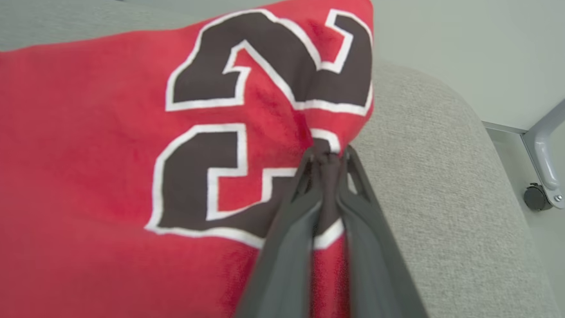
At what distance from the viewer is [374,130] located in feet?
0.798

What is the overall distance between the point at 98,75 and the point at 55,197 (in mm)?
78

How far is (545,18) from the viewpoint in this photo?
49.7 cm

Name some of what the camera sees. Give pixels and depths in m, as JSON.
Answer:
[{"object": "garment", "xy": [67, 168], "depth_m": 0.191}]

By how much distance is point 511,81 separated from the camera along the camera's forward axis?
62.3 centimetres

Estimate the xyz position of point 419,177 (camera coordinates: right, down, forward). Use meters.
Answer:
(0.102, 0.014, 0.227)

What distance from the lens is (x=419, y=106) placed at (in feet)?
0.926

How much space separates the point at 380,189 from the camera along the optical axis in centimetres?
21.2

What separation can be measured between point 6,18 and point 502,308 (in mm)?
390

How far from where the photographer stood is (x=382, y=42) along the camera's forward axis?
0.572 meters

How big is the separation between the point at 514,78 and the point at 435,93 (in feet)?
1.561

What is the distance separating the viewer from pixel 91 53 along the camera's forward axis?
21.4 cm

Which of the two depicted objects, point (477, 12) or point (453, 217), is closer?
point (453, 217)

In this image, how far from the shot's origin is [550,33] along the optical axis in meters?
0.521

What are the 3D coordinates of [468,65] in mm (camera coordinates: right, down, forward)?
(385, -191, 601)

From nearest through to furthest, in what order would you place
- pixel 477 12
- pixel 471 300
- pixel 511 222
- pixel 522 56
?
pixel 471 300 < pixel 511 222 < pixel 477 12 < pixel 522 56

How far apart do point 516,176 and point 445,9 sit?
0.463m

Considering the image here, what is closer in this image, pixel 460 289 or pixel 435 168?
pixel 460 289
